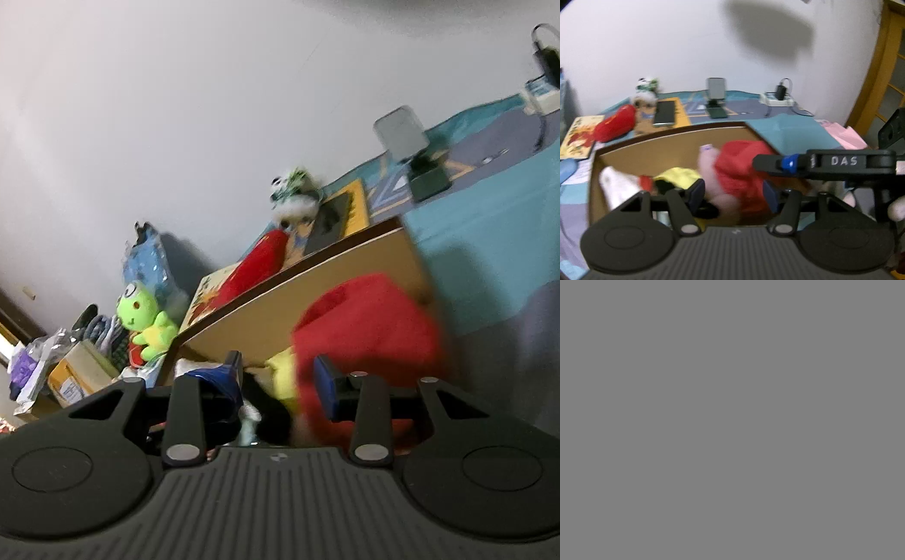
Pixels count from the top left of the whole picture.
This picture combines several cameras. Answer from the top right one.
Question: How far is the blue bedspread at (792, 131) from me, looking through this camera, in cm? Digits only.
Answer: 55

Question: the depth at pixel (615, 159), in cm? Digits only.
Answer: 22

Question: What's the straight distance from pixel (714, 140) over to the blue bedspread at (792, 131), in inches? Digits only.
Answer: 13

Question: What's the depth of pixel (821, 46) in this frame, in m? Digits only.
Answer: 0.68

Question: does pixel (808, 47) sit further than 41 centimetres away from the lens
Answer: Yes.

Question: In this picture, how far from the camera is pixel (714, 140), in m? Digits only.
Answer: 0.33

